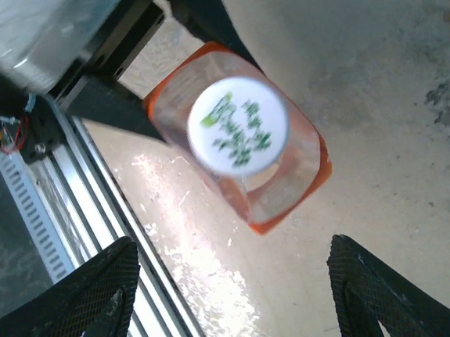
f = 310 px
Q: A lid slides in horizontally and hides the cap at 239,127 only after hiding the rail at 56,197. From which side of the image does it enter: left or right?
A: Left.
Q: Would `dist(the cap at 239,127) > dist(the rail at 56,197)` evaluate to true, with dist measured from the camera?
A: No.
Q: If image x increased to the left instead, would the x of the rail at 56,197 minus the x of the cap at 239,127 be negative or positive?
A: Positive.
